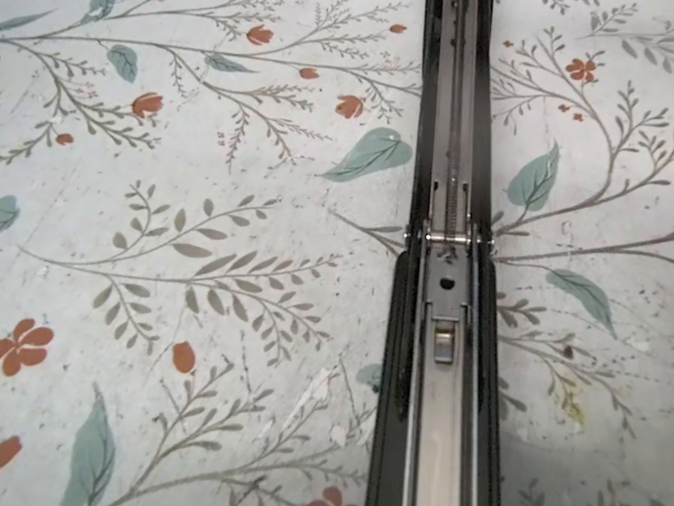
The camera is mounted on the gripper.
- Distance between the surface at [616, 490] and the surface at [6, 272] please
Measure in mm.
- Around 194 mm
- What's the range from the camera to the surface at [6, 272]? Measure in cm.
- Around 19.7 cm
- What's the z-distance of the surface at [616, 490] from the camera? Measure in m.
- Around 0.135 m
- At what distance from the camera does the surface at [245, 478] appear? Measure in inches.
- Around 6.0 in
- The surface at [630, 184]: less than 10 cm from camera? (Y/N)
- N
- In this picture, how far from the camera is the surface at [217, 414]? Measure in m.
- Around 0.163 m
